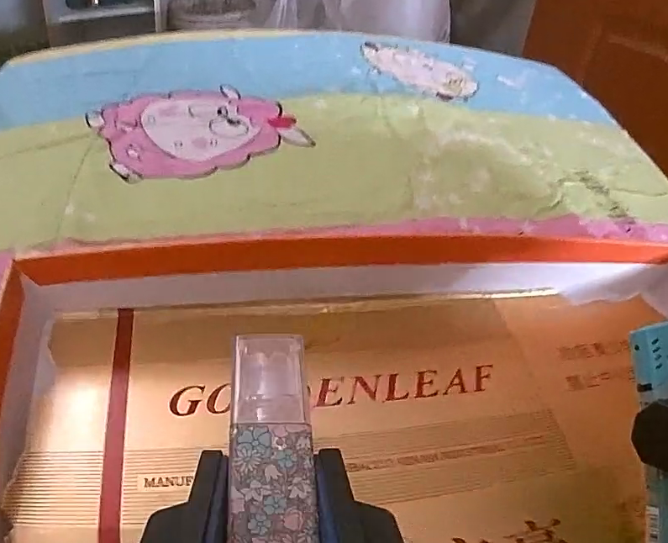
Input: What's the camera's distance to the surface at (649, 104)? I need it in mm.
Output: 616
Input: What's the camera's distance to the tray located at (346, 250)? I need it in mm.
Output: 184
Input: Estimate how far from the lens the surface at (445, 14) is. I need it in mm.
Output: 1187
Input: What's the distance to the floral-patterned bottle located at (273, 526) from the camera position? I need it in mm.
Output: 97
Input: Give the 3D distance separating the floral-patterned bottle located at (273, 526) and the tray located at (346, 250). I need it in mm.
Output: 107
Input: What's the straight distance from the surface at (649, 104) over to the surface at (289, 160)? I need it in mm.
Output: 621
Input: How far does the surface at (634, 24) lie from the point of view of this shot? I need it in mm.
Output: 609
